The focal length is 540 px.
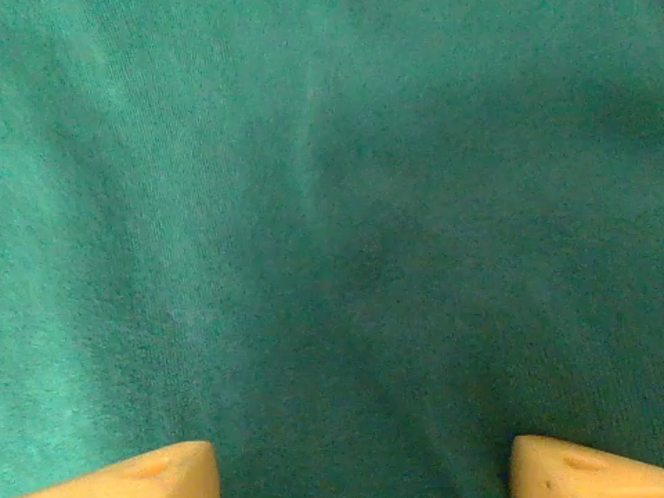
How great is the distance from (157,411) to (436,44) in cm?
9.6

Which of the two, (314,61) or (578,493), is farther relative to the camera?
(314,61)

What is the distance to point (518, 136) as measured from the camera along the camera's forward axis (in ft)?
0.354

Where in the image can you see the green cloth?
(353, 205)

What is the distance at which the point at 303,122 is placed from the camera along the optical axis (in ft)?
0.381

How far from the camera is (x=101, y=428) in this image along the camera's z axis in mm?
112

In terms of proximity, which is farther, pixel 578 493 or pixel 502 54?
pixel 502 54

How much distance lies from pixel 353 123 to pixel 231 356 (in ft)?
0.178

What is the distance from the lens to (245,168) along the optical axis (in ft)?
0.385

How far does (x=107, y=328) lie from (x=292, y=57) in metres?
0.071

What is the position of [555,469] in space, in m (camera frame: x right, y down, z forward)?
(0.032, 0.031, 0.075)

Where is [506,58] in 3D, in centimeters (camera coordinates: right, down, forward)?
(3.6, -4.0, 11.1)

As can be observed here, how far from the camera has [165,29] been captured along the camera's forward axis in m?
0.125

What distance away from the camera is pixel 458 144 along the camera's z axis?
0.110 metres

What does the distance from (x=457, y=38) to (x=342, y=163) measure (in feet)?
0.120

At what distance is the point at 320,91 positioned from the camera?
4.58 inches

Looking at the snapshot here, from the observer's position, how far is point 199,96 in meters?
0.122
